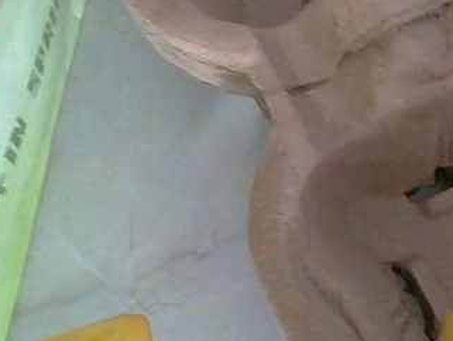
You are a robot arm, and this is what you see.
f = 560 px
The surface at column 236, row 27 is at a depth of 5in.
Measured from the camera, the surface at column 151, row 231 is 7in away.
Along the camera's viewing axis, the brown pulp cup carrier at column 412, row 77 is 4in out.
distance from the surface at column 236, row 27 to the surface at column 199, row 334 is roughly 4in
The depth of the surface at column 199, row 334 exceeds that of the surface at column 398, row 34 by 2in.
In the real scene, the brown pulp cup carrier at column 412, row 77 and the surface at column 300, row 113 are separated by 1in, point to point.
Going straight from the surface at column 151, row 231 to the surface at column 398, row 34 covers 4in.
The straight-line distance between the surface at column 271, row 83 and the surface at column 127, row 268 is 3in.
